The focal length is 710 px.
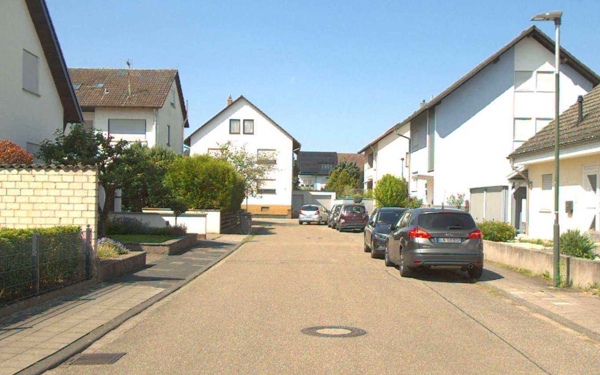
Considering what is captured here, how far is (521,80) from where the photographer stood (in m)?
42.9

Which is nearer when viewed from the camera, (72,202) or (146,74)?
(72,202)

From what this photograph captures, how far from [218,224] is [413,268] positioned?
20.4 meters

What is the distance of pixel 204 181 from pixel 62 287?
891 inches

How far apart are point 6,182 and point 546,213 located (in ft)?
61.8

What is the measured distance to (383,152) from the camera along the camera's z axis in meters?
70.2

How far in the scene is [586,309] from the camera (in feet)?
35.7

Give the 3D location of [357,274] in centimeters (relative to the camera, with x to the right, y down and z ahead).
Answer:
(129, 186, 1583)

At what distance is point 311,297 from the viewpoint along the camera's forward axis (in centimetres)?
1162

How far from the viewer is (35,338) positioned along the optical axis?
25.9 ft

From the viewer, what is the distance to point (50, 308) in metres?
10.00

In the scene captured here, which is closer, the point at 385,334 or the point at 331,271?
the point at 385,334

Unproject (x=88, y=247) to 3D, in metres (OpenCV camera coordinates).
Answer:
(-3.91, 1.06, 12.99)

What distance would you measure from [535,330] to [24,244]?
7.33 m

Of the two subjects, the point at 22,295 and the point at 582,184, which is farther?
the point at 582,184

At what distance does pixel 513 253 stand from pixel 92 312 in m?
11.8

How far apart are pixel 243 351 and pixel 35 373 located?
2.07m

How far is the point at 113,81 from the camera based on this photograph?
49.2 m

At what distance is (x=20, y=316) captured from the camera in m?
9.26

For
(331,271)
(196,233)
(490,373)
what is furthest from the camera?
(196,233)

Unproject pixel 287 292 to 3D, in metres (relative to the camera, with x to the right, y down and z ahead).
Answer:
(-0.22, 1.75, 12.40)

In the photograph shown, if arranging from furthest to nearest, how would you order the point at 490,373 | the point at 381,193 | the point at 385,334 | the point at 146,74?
the point at 146,74, the point at 381,193, the point at 385,334, the point at 490,373

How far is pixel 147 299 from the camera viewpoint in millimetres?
11299
